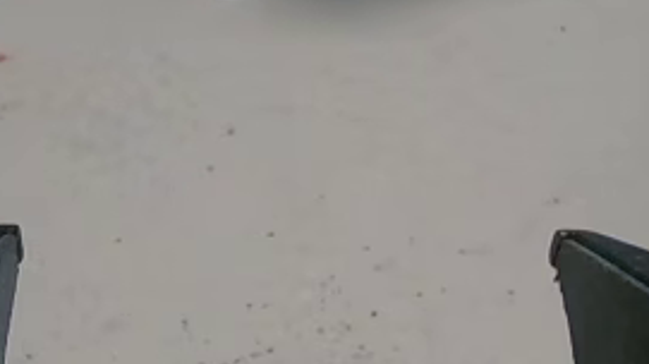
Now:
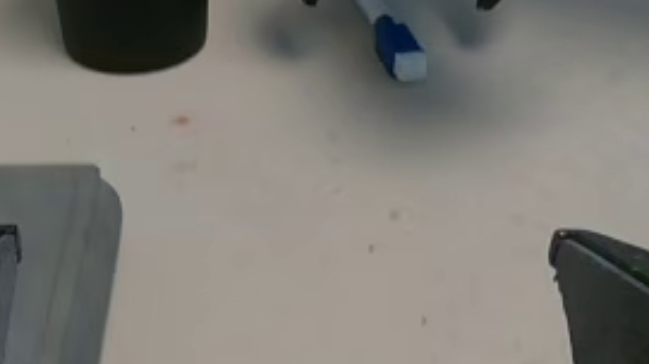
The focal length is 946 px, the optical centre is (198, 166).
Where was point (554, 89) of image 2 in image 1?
out of view
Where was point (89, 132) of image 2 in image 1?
out of view
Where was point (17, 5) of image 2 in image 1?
out of view
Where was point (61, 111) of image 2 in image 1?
out of view
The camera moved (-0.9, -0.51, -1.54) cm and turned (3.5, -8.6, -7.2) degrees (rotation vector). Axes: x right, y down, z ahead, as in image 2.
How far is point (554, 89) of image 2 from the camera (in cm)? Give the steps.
Same point in image 1: out of view, so can't triangulate
Estimated depth ≈ 34.4 cm
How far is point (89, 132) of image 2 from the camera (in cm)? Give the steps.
Same point in image 1: out of view, so can't triangulate
Estimated depth ≈ 33.6 cm
